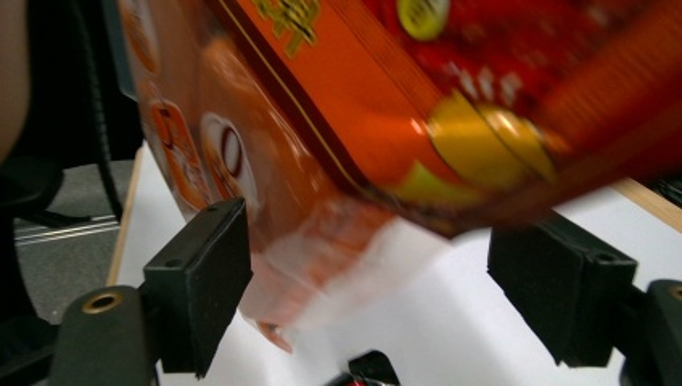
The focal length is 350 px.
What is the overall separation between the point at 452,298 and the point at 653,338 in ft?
0.730

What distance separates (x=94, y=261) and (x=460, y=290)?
4.110 feet

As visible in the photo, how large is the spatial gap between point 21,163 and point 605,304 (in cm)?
50.7

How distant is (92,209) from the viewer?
4.291 feet

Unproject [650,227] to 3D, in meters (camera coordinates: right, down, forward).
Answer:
(0.307, 0.033, 0.342)

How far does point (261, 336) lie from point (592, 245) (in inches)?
8.77

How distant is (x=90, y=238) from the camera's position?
47.44 inches

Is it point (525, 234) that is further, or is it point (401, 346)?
point (401, 346)

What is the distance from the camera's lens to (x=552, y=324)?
0.078m

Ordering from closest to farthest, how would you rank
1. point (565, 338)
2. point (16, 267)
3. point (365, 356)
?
point (565, 338) < point (365, 356) < point (16, 267)

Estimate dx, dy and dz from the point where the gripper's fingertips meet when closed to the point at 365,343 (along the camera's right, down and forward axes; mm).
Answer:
(9, 96, 131)

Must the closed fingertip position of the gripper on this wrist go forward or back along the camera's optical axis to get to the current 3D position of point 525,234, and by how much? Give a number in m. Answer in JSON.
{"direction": "back", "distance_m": 0.027}

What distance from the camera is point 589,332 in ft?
0.235

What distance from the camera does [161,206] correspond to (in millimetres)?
348

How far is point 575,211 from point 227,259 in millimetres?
385

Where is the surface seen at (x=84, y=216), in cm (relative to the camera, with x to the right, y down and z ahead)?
(-94.2, 8.1, 127.7)

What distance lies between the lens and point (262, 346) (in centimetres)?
24.0

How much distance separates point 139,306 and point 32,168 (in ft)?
1.411

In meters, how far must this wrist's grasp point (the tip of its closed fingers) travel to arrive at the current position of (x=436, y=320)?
0.180

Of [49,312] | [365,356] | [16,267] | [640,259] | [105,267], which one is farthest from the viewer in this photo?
[105,267]

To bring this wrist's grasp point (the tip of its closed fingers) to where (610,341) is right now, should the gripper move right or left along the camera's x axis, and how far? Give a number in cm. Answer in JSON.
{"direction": "right", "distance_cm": 4.7}

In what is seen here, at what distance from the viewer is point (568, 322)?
7.2 cm

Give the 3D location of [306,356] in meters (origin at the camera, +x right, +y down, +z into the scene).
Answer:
(-0.023, 0.110, 0.235)

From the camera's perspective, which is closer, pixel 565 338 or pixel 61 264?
pixel 565 338

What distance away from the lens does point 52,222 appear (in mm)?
1252

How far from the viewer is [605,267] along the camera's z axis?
2.62 inches

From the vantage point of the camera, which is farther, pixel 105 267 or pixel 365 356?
pixel 105 267
